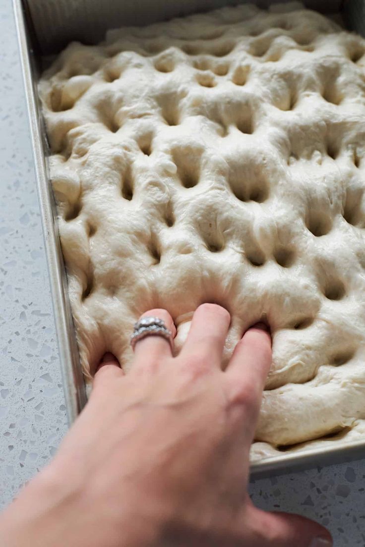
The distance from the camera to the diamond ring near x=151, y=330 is 440 millimeters.
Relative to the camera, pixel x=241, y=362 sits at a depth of 438 millimeters.
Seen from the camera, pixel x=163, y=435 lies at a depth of 379 millimeters.
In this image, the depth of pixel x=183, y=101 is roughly 562 millimeters.
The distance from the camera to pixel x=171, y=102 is 567 millimeters.
